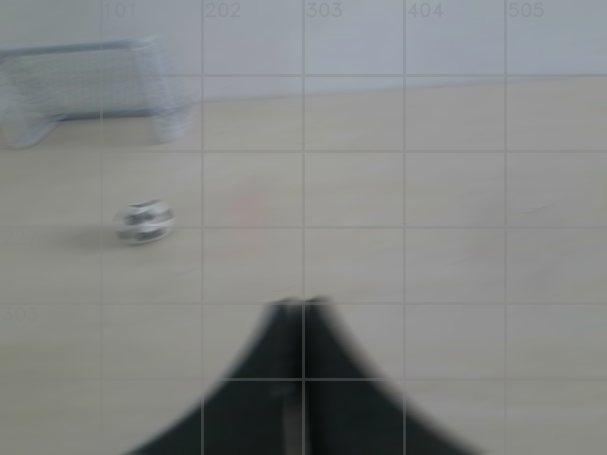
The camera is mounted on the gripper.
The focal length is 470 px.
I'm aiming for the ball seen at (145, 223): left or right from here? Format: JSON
{"estimate": "left"}
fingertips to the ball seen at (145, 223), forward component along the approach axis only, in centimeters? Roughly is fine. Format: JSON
{"estimate_cm": 27}
